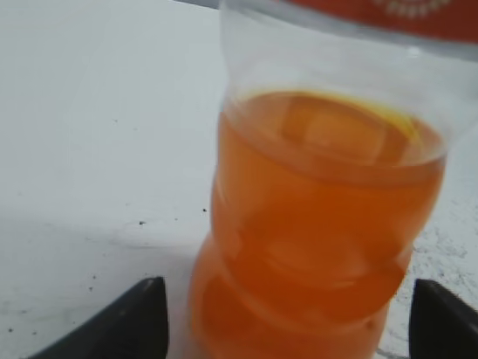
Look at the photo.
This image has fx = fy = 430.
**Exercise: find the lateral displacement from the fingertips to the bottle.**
3mm to the left

